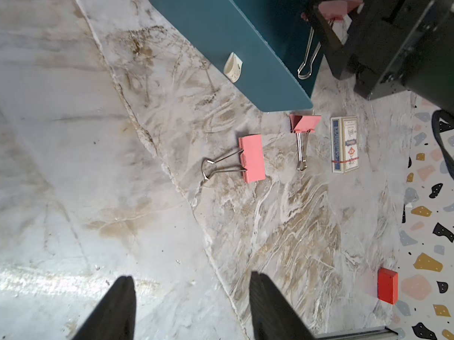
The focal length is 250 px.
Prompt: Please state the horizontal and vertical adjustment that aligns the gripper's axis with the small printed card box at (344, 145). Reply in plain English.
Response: The alignment correction needed for the small printed card box at (344, 145) in the gripper frame is 24.5 cm to the right and 9.5 cm down.

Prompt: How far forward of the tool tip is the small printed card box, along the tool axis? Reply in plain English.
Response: The fingertips would draw level with the small printed card box after a forward move of 30.2 cm.

